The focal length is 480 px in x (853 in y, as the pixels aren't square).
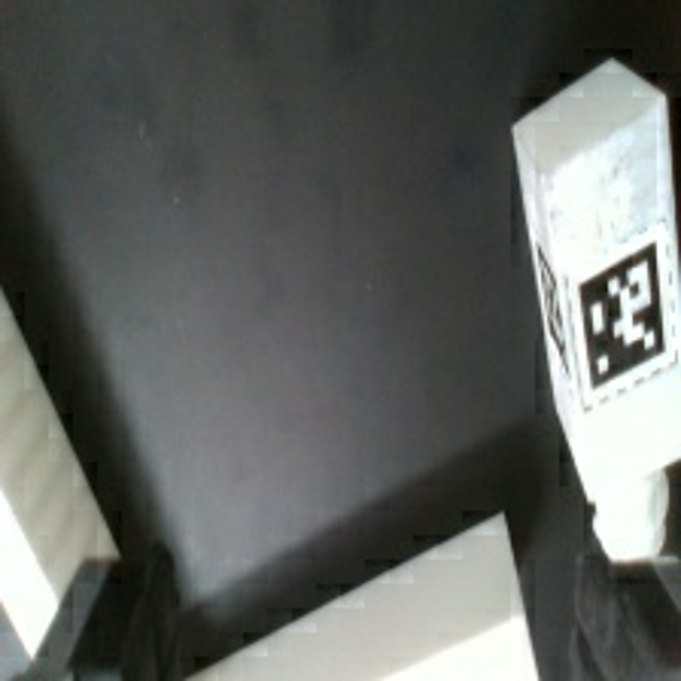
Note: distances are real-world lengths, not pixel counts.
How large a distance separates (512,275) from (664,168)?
0.050 m

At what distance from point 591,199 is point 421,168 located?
51mm

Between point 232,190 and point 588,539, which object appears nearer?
point 232,190

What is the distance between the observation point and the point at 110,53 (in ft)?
0.495

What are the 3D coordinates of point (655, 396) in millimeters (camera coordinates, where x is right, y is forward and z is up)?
(89, 138, -10)

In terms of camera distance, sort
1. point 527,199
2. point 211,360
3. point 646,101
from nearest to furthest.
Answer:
point 646,101
point 527,199
point 211,360

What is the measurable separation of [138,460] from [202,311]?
0.046 meters

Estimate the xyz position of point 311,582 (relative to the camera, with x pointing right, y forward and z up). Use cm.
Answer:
(-1.4, 20.0, -5.8)

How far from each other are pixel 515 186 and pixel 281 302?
0.082 m

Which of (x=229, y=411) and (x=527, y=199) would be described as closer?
(x=527, y=199)

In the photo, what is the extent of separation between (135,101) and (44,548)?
9.1cm

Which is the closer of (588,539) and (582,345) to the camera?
(582,345)

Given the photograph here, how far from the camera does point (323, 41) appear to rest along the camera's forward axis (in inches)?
5.79

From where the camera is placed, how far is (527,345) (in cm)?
17.0

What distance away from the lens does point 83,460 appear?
7.42 inches

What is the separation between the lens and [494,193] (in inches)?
6.17

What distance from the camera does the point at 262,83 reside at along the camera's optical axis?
5.95 inches

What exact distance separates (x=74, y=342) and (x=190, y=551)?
64mm

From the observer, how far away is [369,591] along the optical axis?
19.3cm

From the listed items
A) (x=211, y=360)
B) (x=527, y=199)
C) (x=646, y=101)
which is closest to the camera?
(x=646, y=101)

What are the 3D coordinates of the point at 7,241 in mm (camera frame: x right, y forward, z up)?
(-117, 167, 18)

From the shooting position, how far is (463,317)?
16.8 cm

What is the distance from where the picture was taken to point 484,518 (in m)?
0.189
